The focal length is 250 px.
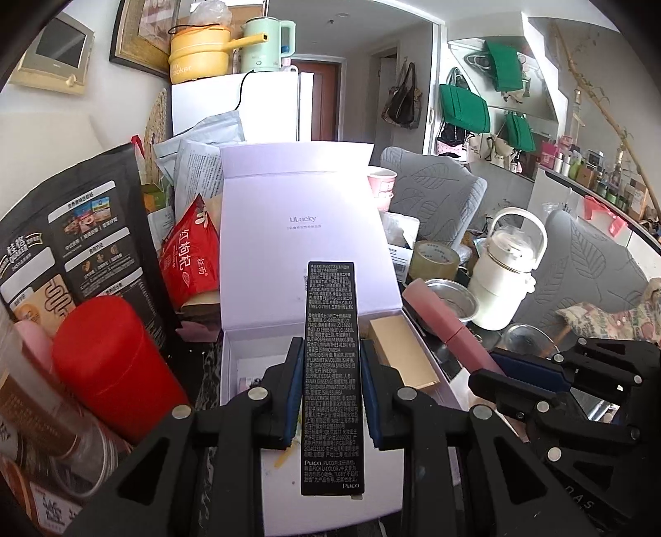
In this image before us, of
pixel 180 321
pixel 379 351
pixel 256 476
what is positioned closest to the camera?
pixel 256 476

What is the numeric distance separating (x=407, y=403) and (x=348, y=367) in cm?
3.8

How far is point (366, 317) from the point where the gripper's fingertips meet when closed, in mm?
185

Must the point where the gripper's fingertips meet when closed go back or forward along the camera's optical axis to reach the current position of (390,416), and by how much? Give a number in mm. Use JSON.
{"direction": "back", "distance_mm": 59}

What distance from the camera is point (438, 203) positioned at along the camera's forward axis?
2.039ft

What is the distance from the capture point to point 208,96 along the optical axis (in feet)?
2.019

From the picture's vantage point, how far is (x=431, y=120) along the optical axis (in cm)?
149.8

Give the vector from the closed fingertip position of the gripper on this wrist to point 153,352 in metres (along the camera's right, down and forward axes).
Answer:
(-0.159, 0.031, 0.052)

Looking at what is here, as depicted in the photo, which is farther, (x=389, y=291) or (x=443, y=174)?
(x=443, y=174)

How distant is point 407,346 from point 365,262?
0.402 feet

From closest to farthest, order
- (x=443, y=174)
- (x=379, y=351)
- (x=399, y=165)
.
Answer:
(x=379, y=351), (x=443, y=174), (x=399, y=165)

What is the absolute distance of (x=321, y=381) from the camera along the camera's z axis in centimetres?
10.3

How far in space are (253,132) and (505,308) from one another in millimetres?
890

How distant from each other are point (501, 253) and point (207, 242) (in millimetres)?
407

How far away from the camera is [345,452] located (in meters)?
0.087

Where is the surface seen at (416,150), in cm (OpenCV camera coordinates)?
(70.5, -104.2, 177.0)

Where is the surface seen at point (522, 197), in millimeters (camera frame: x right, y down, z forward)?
(1562, -659, 1527)

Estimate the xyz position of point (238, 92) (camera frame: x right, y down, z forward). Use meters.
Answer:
(-0.303, -0.629, 0.641)

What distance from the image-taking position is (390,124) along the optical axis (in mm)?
2207

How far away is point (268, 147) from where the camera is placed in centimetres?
31.3

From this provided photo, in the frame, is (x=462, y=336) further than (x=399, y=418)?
Yes

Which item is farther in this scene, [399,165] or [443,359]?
[399,165]

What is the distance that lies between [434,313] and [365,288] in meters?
0.181

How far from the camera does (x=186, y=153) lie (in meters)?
0.376

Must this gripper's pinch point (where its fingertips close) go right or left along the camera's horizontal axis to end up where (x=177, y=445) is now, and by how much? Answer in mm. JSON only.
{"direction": "left", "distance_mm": 42}

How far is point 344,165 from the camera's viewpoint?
0.363 meters

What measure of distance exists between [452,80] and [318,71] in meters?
2.354
